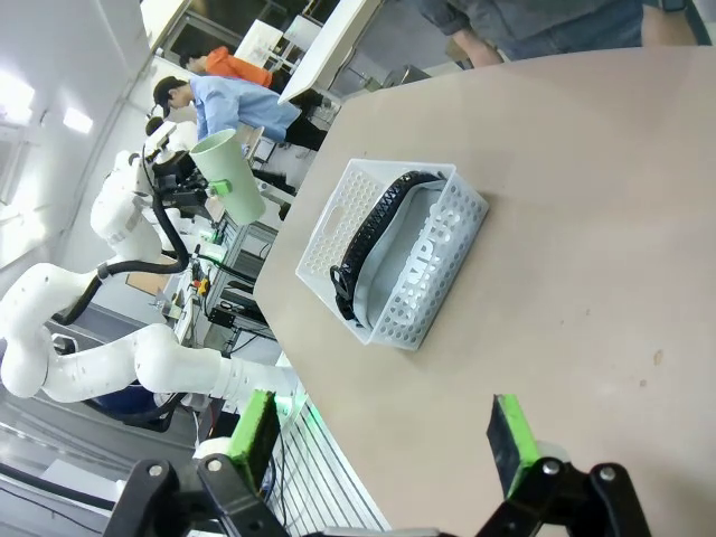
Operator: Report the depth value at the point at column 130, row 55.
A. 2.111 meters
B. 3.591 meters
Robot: B
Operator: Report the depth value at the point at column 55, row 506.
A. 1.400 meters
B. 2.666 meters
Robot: A
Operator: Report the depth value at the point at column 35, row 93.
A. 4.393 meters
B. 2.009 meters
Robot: B
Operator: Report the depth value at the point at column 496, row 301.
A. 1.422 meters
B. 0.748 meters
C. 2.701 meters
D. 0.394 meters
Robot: D
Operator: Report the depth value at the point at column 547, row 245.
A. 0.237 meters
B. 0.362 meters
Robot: B
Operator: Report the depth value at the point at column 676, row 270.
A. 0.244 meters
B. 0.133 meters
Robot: A
